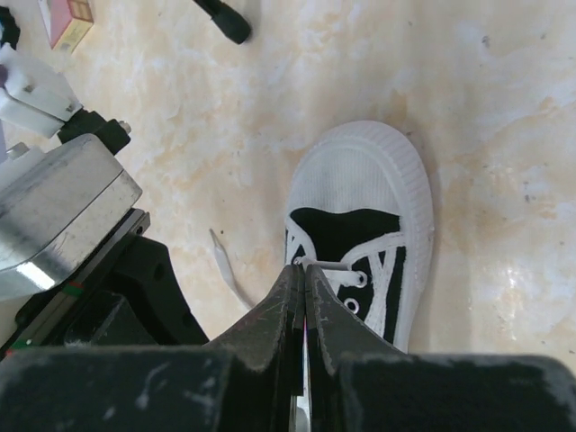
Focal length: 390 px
The camera sees point <256, 151> at a depth of 306 millimeters.
The z-distance from the camera to point <525, 337> is 200 millimeters.
From the viewpoint of this photo, point <274, 252> is 311 millimeters away.
Measured from the camera, the farther of point <405, 59> and point <58, 316> is point <405, 59>.
The camera is separated from point <293, 283> by 119 millimeters.
The actual distance between point <274, 252> and point <155, 49> is close to 222 millimeters.
The depth of point <155, 49> is 369 millimeters.
